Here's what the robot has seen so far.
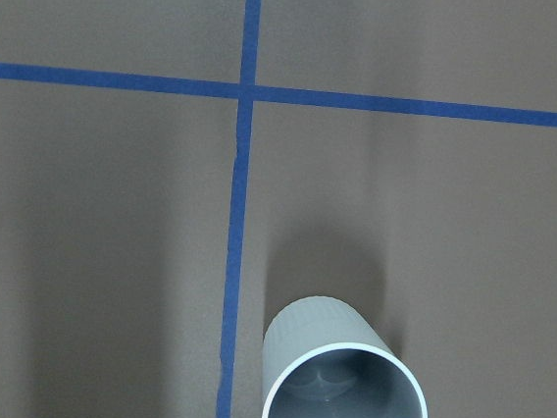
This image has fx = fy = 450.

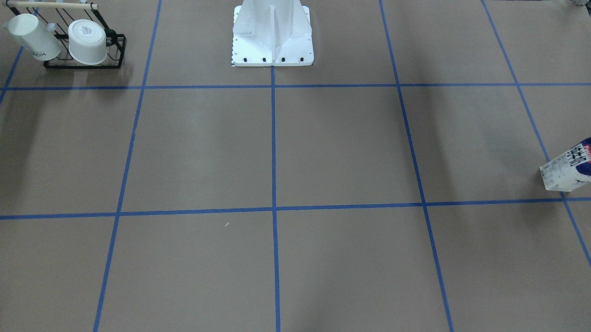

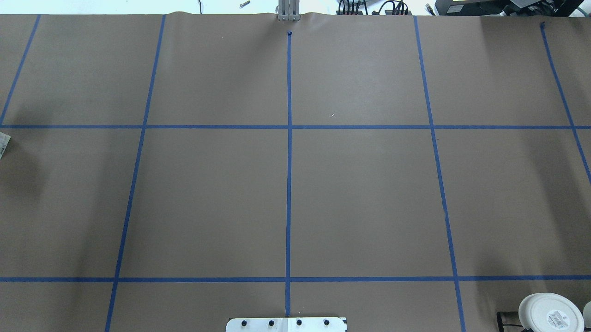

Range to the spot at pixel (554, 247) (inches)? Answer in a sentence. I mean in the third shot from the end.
The spot at pixel (554, 247) appears at a camera distance of 12.7 inches.
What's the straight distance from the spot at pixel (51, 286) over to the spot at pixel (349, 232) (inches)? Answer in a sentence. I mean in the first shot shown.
In the real scene, the spot at pixel (51, 286) and the spot at pixel (349, 232) are separated by 7.9 inches, point to point.
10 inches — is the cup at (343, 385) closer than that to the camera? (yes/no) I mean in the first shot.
no
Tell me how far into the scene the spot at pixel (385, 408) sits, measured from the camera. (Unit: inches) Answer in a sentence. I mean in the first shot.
Measured from the camera, the spot at pixel (385, 408) is 10.9 inches away.
